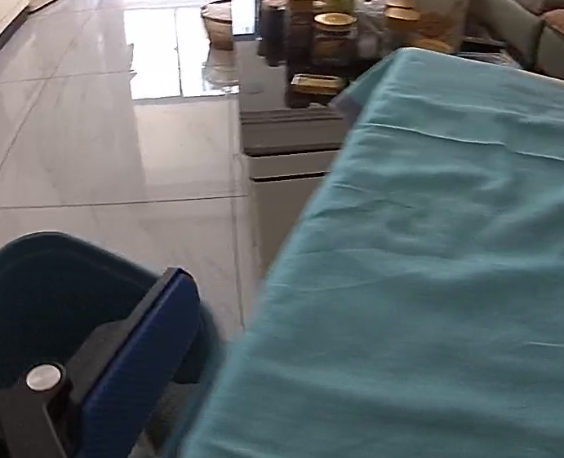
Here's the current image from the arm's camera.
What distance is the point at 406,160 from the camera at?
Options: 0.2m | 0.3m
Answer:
0.3m
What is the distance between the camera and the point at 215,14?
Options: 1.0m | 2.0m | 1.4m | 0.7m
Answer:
2.0m
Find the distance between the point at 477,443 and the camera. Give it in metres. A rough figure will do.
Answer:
0.2m
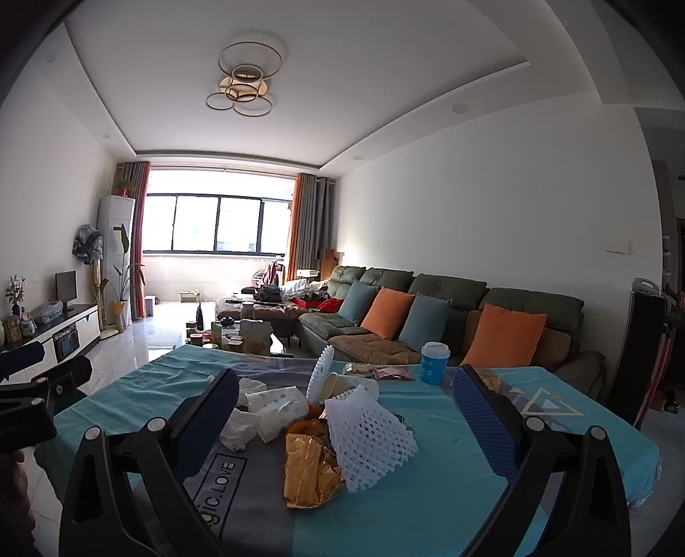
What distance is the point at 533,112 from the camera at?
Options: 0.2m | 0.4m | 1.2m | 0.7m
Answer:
1.2m
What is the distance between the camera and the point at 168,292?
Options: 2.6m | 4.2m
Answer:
4.2m
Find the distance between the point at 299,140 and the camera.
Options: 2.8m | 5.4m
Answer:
2.8m
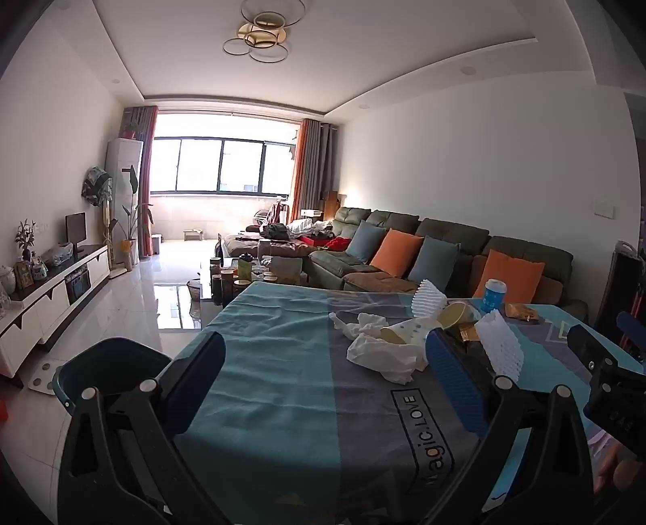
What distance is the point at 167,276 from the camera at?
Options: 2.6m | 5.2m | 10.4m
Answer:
2.6m
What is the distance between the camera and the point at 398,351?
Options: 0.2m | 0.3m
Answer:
0.3m
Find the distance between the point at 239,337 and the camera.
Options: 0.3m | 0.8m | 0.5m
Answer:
0.3m
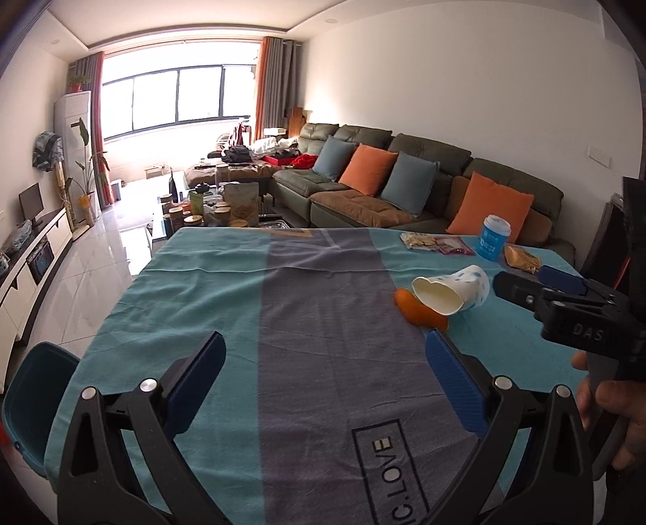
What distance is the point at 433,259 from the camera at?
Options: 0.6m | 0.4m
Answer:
0.4m
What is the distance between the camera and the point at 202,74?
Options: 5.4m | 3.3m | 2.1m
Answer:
3.3m
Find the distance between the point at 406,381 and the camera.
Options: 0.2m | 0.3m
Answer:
0.2m
